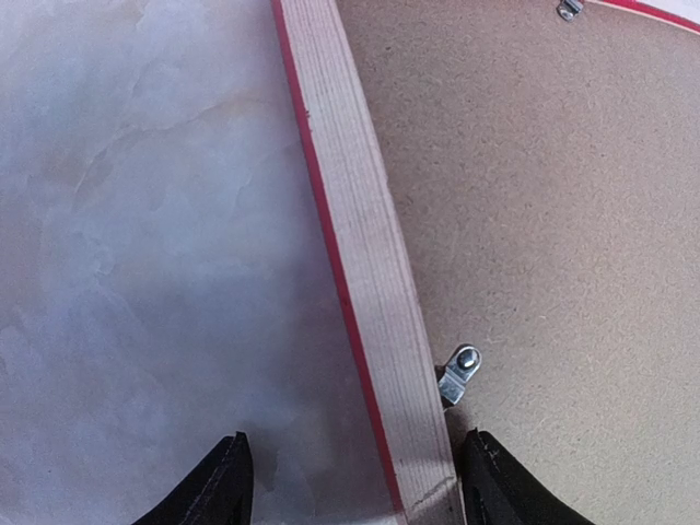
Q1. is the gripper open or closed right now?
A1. open, fingers apart

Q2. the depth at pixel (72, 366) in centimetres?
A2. 8.9 cm

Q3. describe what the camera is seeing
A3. Two dark gripper fingers sit on either side of a pale wooden strip with a red edge, part of what looks like the back of a frame with a brown panel and metal clips, lying on a grey marbled surface.

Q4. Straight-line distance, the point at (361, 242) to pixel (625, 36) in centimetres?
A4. 15.2 cm

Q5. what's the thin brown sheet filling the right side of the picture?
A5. a brown fiberboard-like backing panel

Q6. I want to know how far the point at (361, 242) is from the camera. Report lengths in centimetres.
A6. 9.0 cm

